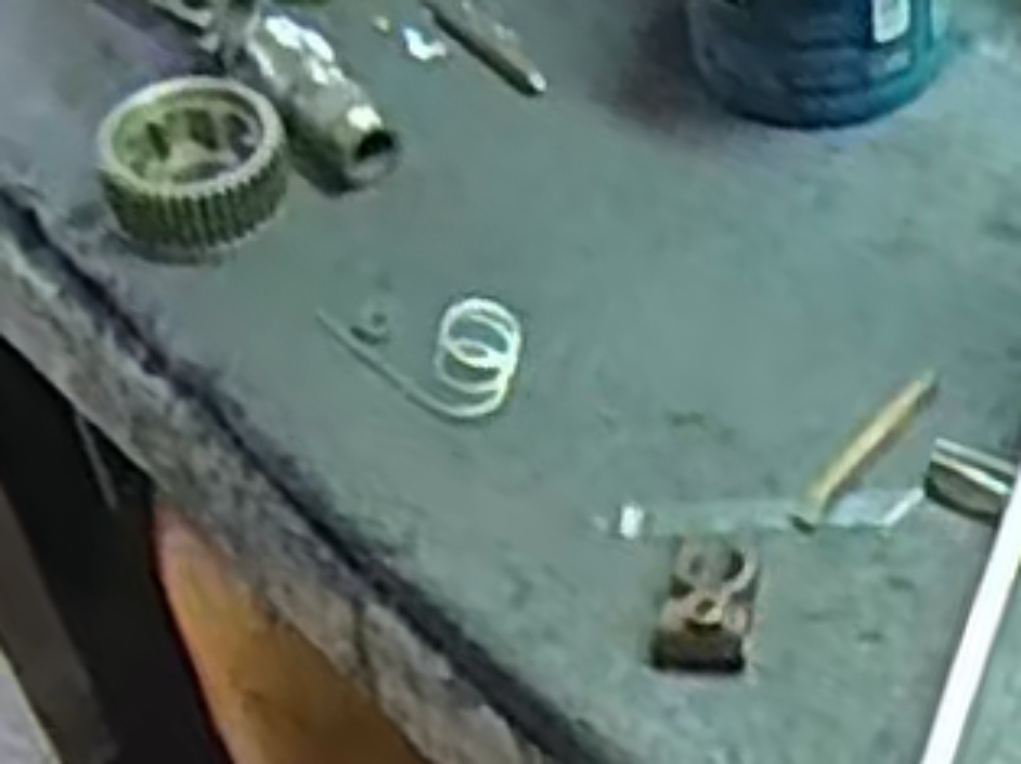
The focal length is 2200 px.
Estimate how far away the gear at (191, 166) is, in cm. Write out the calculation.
Endpoints: (95, 166), (289, 166)
Real size ≈ 6.7 cm
Size in the image = 289 - 95 = 194 px
Depth = focal length · real size / size in the image = 2200 · 6.7 / 194 = 76.0 cm
